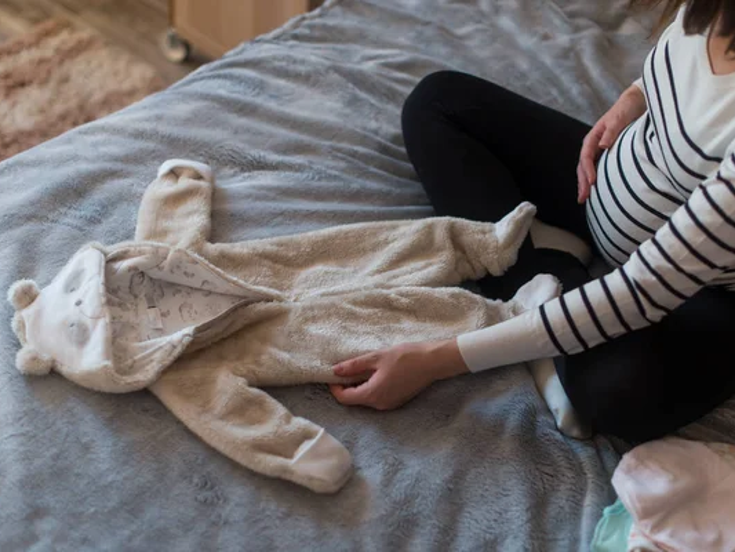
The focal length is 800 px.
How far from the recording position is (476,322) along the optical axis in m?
0.98

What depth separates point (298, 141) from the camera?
1231mm

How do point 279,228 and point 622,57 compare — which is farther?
point 622,57

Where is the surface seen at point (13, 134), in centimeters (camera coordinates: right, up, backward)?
(-78, 31, -175)

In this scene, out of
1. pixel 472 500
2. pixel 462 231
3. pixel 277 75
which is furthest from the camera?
pixel 277 75

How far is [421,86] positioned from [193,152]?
0.36 metres

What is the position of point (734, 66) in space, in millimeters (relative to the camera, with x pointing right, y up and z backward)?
(384, 219, -835)

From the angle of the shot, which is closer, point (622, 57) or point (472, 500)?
point (472, 500)

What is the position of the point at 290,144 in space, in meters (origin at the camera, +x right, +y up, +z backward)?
(-0.12, 0.20, -1.23)

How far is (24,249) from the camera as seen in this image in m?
1.01

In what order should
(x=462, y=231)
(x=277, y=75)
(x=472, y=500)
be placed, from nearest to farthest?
(x=472, y=500), (x=462, y=231), (x=277, y=75)

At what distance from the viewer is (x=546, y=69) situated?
1.43 m

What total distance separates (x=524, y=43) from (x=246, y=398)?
926mm

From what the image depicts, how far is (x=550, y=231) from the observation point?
3.78 ft

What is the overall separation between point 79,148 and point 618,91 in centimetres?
90

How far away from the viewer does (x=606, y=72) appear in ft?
4.67

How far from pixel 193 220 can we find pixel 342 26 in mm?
592

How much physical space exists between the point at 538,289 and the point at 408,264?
17cm

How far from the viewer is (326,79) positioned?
53.2 inches

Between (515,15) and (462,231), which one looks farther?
(515,15)

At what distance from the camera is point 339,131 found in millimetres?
1260

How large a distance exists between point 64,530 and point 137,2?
183 centimetres

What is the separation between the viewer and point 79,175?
112 centimetres
